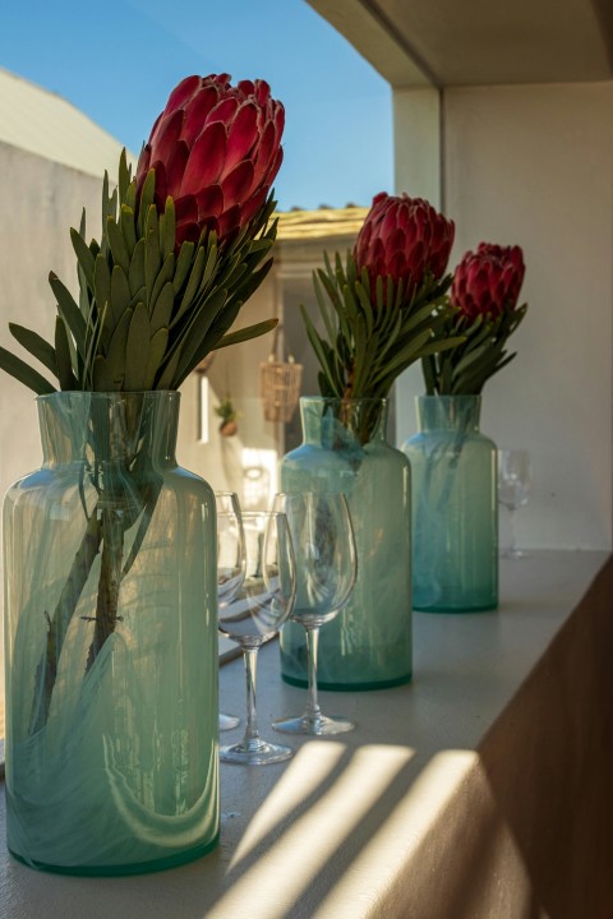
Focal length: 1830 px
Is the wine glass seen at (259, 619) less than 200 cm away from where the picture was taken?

yes

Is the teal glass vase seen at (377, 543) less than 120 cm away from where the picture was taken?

no

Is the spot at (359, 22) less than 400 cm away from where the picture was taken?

yes

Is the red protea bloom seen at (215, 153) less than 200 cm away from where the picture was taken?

yes

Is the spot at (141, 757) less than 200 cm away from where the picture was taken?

yes

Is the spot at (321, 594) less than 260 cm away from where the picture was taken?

yes

